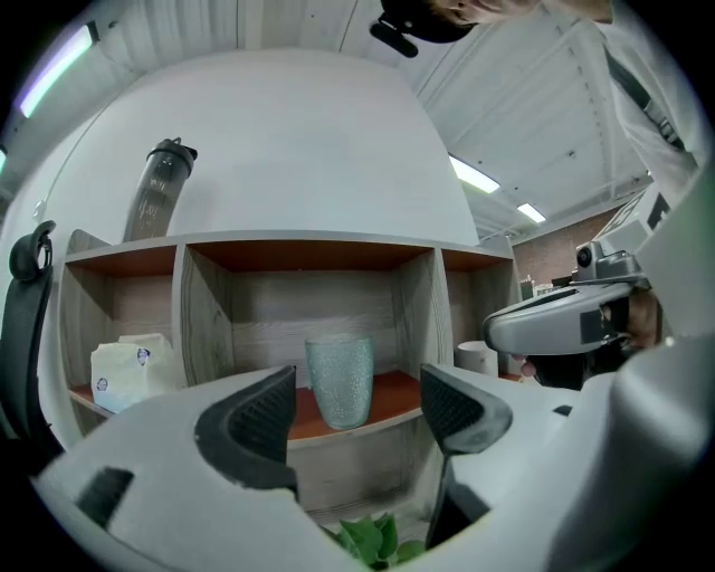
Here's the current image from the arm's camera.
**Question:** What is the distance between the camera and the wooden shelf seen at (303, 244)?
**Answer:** 17.4 cm

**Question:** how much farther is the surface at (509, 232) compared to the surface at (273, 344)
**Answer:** 310.4 cm

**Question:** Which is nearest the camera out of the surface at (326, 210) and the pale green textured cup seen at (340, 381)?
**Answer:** the pale green textured cup seen at (340, 381)

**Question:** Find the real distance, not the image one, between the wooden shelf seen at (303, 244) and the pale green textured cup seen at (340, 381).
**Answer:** 14.5 cm

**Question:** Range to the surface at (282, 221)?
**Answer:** 28.5 cm

